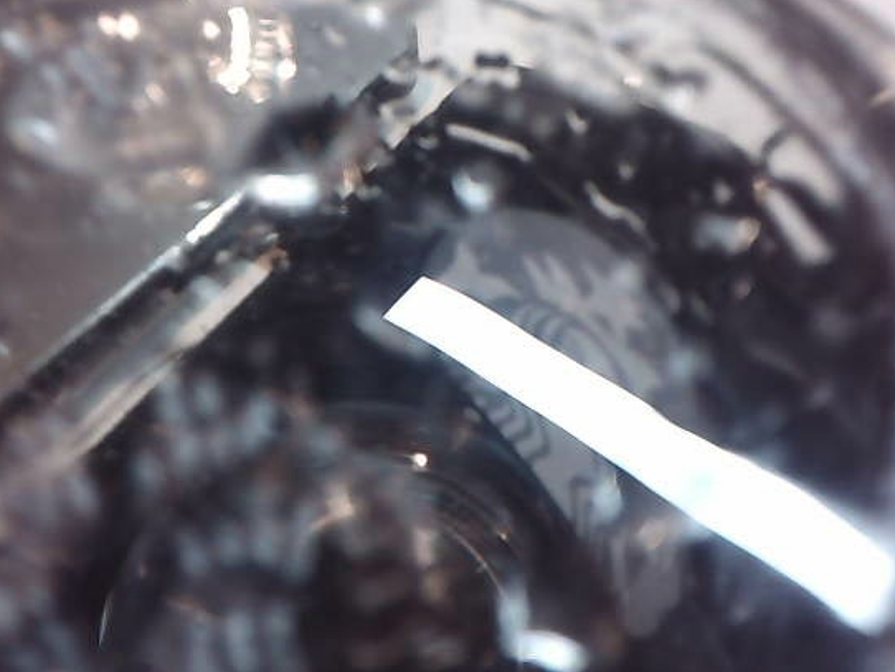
Gripper aimed at the coffee cup at column 395, row 299, within 2.8cm? (Y/N)
Answer: Y
If the end effector travels 20cm straight along where it's pointed, does it stop short of the coffee cup at column 395, row 299? (Y/N)
Answer: N
